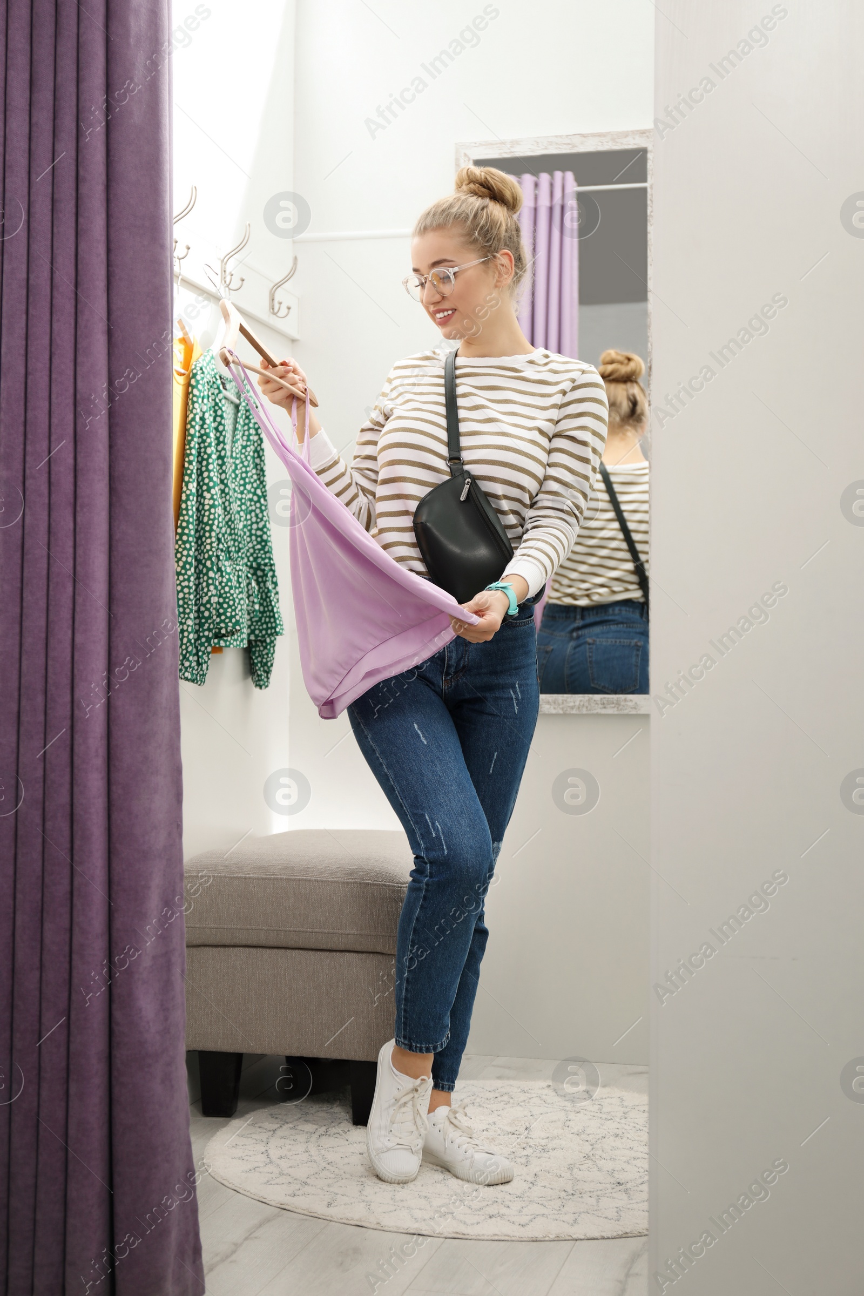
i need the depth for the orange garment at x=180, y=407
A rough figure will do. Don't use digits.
Three hundred twenty centimetres
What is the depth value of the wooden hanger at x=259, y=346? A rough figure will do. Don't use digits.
Two hundred eighty-one centimetres
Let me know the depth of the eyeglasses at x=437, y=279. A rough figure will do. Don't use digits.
Two hundred eighty-five centimetres
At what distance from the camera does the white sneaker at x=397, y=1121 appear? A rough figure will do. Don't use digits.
Two hundred eighty-one centimetres
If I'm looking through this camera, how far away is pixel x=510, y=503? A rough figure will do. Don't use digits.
Two hundred eighty-six centimetres
